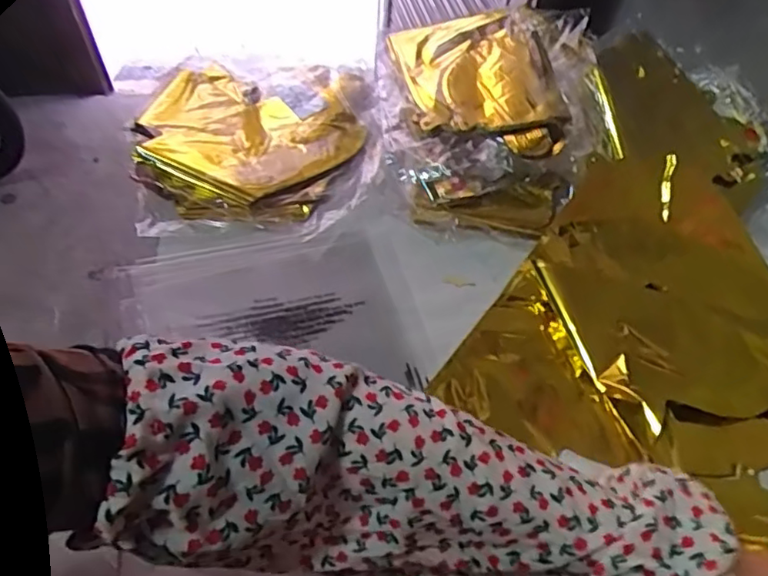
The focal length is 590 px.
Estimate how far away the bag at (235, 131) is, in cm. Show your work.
Endpoints: (129, 131), (369, 131)
Actual size ≈ 23.6 cm
Size in the image = 369 - 129 = 240 px
Depth = focal length * actual size / size in the image = 590 * 23.6 / 240 = 58.0 cm
